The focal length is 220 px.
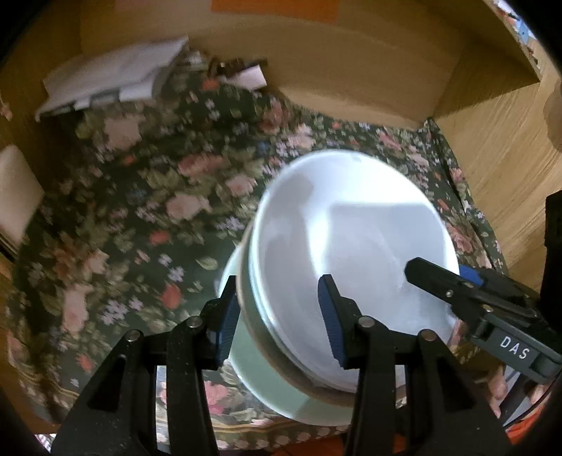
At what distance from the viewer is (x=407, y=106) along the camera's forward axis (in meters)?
0.38

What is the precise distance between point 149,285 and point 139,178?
0.15m

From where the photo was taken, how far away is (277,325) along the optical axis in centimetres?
7.8

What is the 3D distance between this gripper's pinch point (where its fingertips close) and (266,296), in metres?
0.05

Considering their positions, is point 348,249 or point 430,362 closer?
point 430,362

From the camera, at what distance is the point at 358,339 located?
0.228ft

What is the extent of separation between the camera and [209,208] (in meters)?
0.22

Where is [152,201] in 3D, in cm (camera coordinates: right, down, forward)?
(-14.7, -2.8, 21.5)

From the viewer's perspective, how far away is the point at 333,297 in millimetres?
94

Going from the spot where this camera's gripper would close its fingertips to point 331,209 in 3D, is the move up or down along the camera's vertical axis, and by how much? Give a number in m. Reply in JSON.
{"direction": "up", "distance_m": 0.046}

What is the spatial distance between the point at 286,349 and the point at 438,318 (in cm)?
11.0

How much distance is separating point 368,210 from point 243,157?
0.19 meters

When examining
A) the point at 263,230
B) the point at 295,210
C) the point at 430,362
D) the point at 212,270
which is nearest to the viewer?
the point at 430,362

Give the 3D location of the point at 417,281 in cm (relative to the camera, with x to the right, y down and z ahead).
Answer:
(9.1, 3.7, 11.9)

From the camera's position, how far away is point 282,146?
0.999 feet

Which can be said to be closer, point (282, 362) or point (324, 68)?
point (282, 362)

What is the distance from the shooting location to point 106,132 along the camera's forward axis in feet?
0.62

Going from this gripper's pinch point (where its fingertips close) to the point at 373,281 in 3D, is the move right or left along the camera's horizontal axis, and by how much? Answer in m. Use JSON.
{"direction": "right", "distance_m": 0.068}

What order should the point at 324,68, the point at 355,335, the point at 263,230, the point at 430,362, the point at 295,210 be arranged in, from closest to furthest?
the point at 430,362
the point at 355,335
the point at 263,230
the point at 295,210
the point at 324,68

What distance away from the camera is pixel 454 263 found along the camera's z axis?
0.12m

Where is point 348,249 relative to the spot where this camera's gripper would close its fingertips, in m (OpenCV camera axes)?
(0.050, -0.018, 0.019)

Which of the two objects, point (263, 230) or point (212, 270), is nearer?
point (263, 230)

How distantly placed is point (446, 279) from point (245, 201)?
20.5 cm

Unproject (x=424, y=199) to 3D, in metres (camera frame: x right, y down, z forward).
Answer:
(0.109, -0.020, 0.136)

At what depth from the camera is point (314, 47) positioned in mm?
278

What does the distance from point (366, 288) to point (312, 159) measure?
0.10 m

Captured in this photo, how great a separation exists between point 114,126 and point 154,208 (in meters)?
0.13
